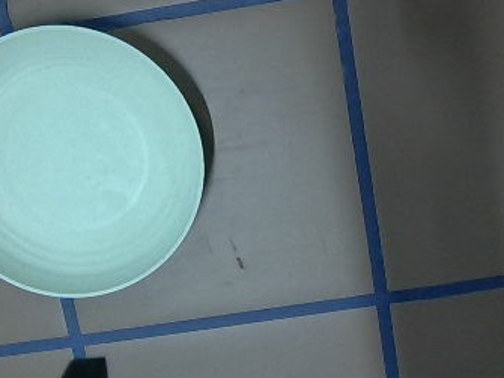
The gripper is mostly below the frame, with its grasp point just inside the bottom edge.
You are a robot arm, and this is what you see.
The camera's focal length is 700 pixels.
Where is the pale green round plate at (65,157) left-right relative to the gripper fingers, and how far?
Maybe 16.4 centimetres left.
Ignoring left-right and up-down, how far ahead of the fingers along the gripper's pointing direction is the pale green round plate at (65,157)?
About 36.5 centimetres, forward only.
